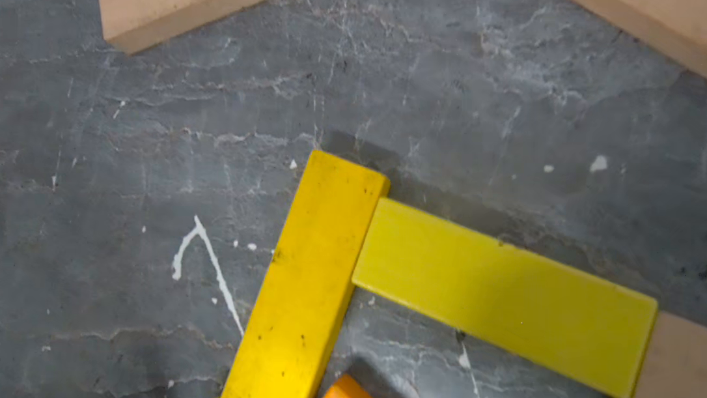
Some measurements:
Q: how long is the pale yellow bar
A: Best guess, 8.9 centimeters.
